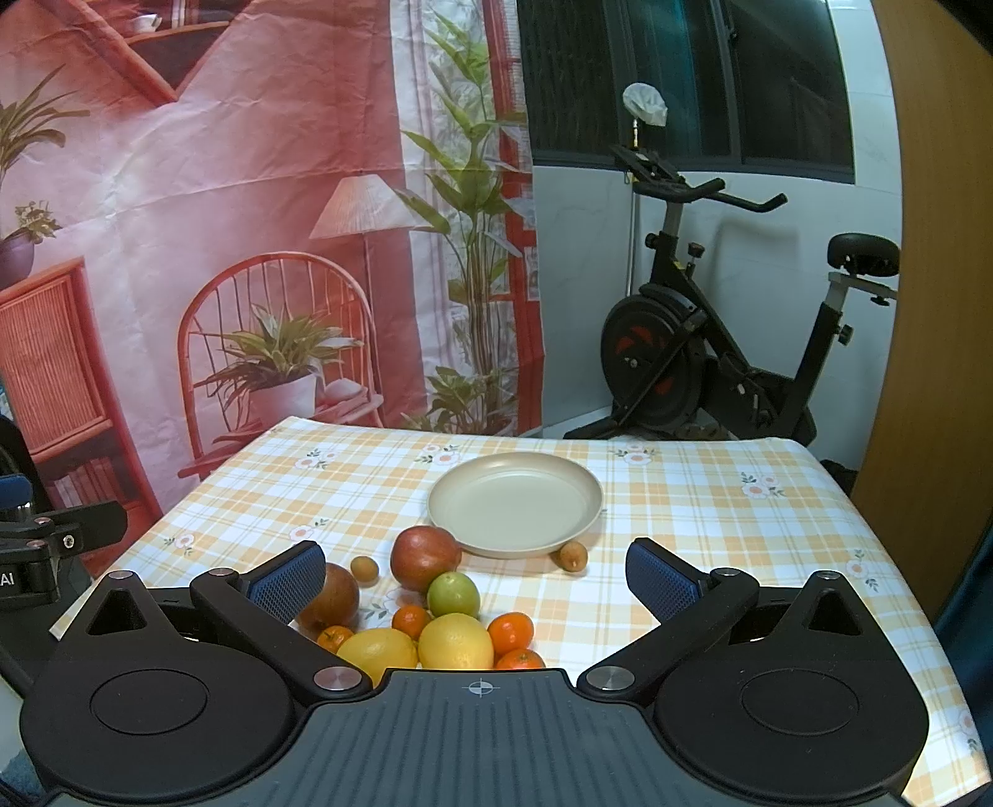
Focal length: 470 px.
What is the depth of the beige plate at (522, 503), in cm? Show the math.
Actual size ≈ 19.7 cm
Edges: (428, 512), (602, 497)
Size in pixels = √((602 - 428)² + (512 - 497)²) = 175 px
Distance from the camera = focal length · actual size / size in pixels = 470 · 19.7 / 175 = 52.9 cm
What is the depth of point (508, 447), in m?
0.68
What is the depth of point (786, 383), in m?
1.03
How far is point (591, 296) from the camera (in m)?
1.68
